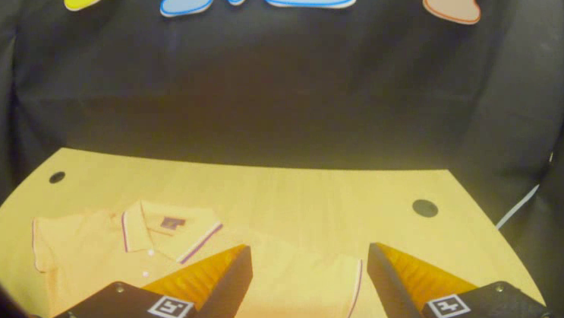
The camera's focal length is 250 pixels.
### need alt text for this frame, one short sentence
A two-fingered gripper over a polo shirt laid on a light wood table.

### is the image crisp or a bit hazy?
a bit hazy and soft

### What's the distance from my viewpoint to the point at (408, 38)?
34 cm

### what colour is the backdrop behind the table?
black

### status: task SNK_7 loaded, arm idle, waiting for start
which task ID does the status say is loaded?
SNK_7

### From this vantage point, how far off is the wooden table at (294, 199)?
45 cm

